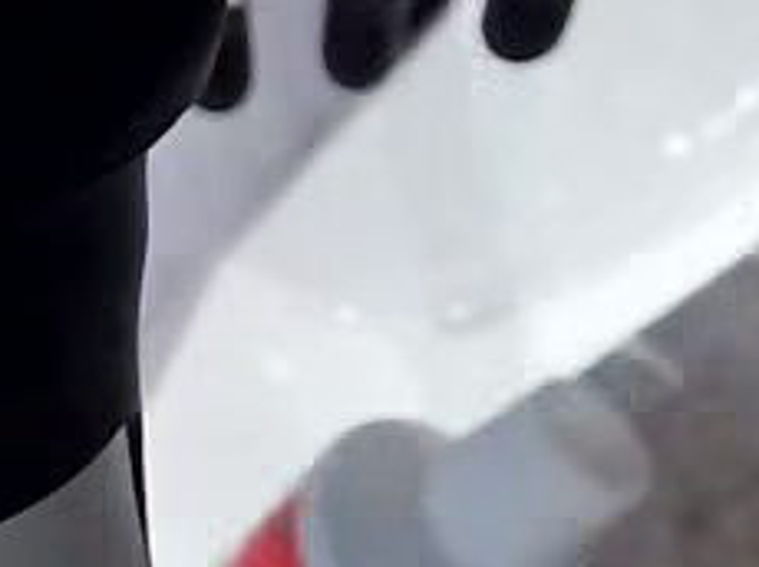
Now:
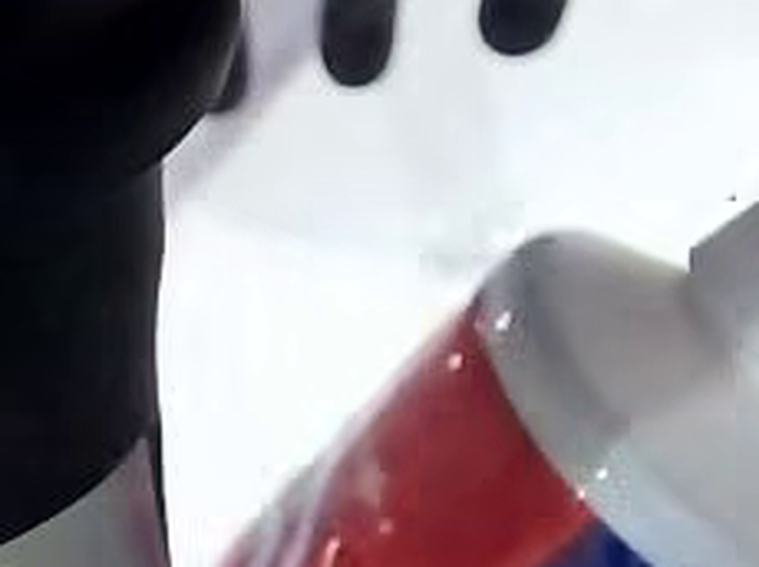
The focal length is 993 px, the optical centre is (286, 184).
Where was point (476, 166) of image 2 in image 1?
[487, 233]
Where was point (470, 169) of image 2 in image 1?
[481, 236]
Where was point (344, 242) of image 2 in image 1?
[371, 295]
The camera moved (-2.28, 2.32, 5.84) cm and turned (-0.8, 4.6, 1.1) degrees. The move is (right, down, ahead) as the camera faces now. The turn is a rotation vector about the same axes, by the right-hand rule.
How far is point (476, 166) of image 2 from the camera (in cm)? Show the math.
Same point in image 1: (487, 233)
Lens distortion: small
Corrected for the turn = (487, 233) rotated by (0.8, -4.6, -1.1) degrees = (406, 216)
Disparity in x = 406 − 476 = -70 px
Pixels from centre = 406 − 286 = 120 px
Depth = (focal length × move right − pixels from centre × move ahead) / disparity = (993 × (-2.28) − 120 × 5.84) / (-70) = (-2264.04 − 700.8) / (-70) = -2964.84 / (-70) = 42.4 cm
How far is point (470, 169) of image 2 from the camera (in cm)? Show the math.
Same point in image 1: (481, 236)
Lens distortion: small
Corrected for the turn = (481, 236) rotated by (0.8, -4.6, -1.1) degrees = (400, 219)
Disparity in x = 400 − 470 = -70 px
Pixels from centre = 400 − 286 = 114 px
Depth = (focal length × move right − pixels from centre × move ahead) / disparity = (993 × (-2.28) − 114 × 5.84) / (-70) = (-2264.04 − 665.76) / (-70) = -2929.8 / (-70) = 41.9 cm
